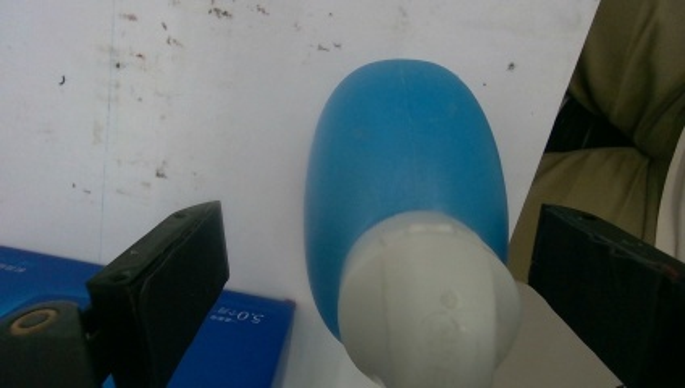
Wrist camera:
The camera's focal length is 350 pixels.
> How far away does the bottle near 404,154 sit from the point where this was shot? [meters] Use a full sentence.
The bottle near 404,154 sits 0.076 meters from the camera.
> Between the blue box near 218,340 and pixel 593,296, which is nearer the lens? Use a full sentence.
In this photo, of pixel 593,296 and the blue box near 218,340, the one closer to the camera is pixel 593,296.
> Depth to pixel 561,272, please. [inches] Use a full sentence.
Measured from the camera, pixel 561,272 is 3.3 inches away.
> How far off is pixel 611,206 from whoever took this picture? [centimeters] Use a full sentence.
The camera sees pixel 611,206 at a depth of 35.8 centimeters.
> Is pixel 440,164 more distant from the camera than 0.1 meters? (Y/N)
N
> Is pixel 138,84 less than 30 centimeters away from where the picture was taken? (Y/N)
Y
